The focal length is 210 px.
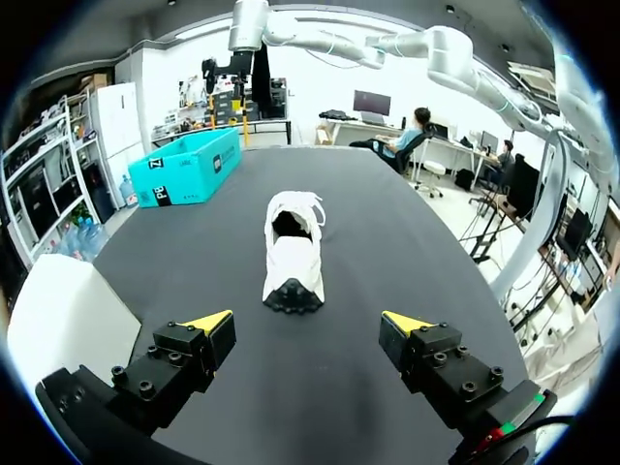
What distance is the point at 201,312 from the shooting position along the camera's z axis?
0.270m

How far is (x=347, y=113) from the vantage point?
2.775m

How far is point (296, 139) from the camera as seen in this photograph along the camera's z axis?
3.086 meters

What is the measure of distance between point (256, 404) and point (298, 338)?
0.356 feet

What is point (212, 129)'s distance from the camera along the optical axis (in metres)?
2.332

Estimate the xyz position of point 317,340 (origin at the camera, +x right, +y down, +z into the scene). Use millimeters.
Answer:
(12, 139, 251)

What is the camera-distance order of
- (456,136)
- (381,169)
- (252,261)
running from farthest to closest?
(456,136), (381,169), (252,261)

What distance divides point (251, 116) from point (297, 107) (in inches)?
30.53

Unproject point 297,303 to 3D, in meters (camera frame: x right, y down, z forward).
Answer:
(-0.014, 0.091, 0.270)

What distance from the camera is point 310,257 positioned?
0.251 meters

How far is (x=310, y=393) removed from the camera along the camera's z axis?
19.1 centimetres

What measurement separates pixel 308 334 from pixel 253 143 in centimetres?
343.8

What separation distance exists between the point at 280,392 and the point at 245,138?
255.7cm

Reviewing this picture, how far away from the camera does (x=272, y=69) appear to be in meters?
2.295

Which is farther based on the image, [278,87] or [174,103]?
[174,103]

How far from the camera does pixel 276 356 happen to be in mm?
229

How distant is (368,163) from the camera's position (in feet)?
2.796

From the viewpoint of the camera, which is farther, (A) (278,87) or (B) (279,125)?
(B) (279,125)

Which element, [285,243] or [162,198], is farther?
[162,198]

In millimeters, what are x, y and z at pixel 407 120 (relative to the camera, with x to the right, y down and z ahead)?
(1678, -1979, 2764)

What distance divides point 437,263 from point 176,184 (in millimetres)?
693

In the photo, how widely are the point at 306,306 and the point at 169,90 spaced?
412.0 centimetres

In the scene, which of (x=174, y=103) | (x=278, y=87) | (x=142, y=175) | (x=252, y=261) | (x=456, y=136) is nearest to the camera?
(x=252, y=261)
